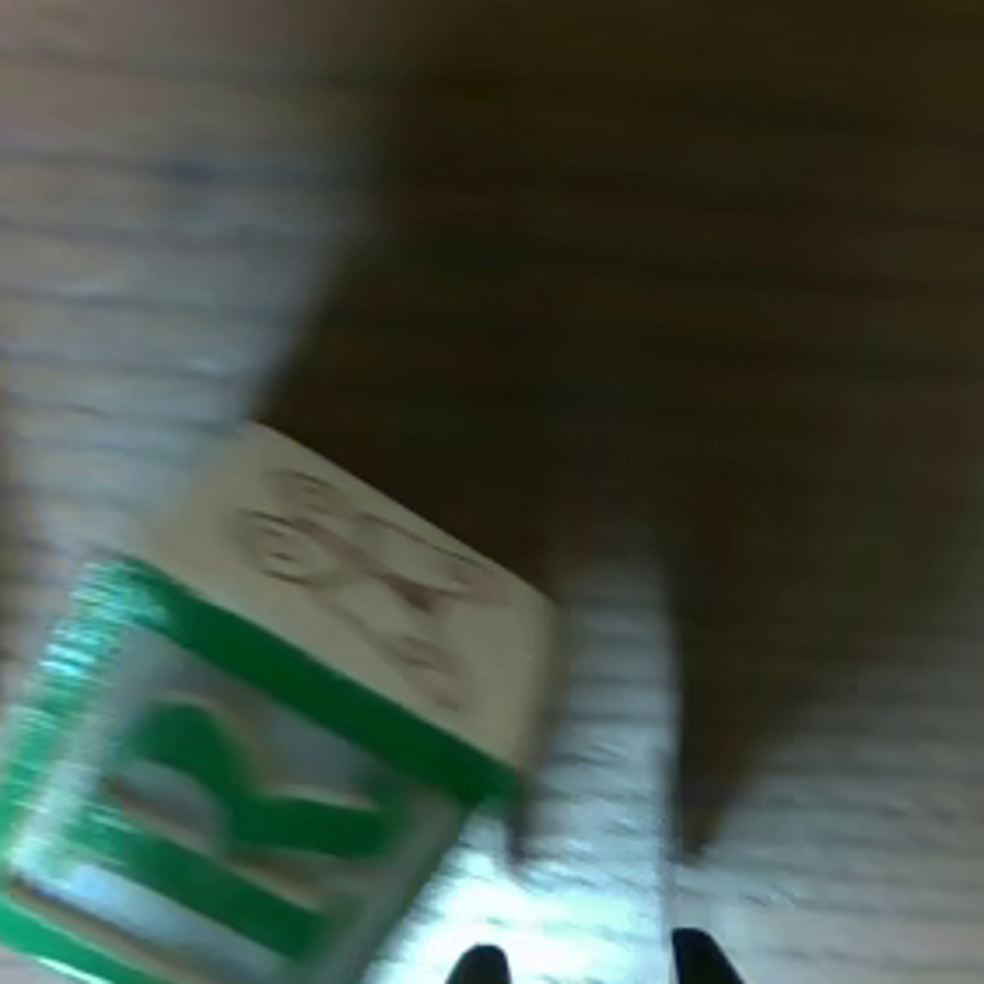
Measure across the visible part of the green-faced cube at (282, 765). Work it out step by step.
Physical span ≈ 2.7 cm
Edge pixels: (54, 639), (440, 853)
Apparent span = √((440 - 54)² + (853 - 639)²) = 441 px
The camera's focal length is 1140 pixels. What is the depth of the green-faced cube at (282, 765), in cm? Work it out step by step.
Depth = focal length × physical span / apparent span = 1140 × 2.7 / 441 = 7.0 cm
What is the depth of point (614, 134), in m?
0.08
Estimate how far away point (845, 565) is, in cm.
9.5
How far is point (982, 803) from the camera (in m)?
0.10
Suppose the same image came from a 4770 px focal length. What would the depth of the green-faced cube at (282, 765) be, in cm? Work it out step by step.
Depth = focal length × physical span / apparent span = 4770 × 2.7 / 441 = 29.2 cm
